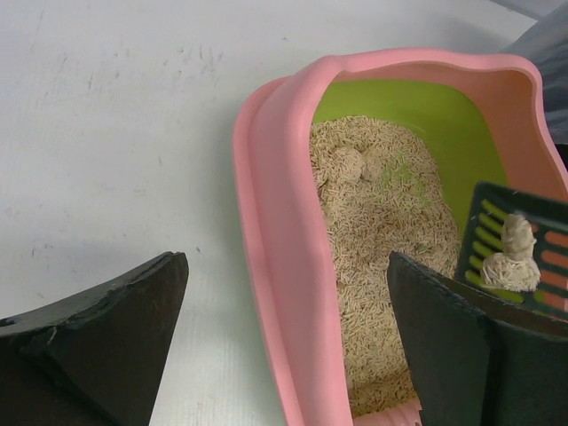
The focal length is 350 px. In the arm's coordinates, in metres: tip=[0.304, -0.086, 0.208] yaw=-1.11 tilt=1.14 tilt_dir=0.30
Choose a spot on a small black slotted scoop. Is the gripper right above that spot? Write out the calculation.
Small black slotted scoop: pixel (493, 201)
Spot straight below the gripper: (219, 280)
Gap right in the image ≈ 0.176 m
Gap up in the image ≈ 0.055 m
Image right, in the arm's axes = (cos(yaw), sin(yaw)) = (cos(-1.11), sin(-1.11)) = (0.445, -0.896)
Image up, in the arm's axes = (-sin(yaw), cos(yaw)) = (0.896, 0.445)
Move = gap right × image right + gap up × image up = 0.176 × (0.445, -0.896) + 0.055 × (0.896, 0.445) = (0.128, -0.133) m
Target = tip + move = (0.304, -0.086) + (0.128, -0.133) = (0.432, -0.219) m
Distance to move = √(0.128² + (-0.133)²) = 0.185 m
Lined up (within 0.02 m)? 0.185 ≥ 0.02, so no
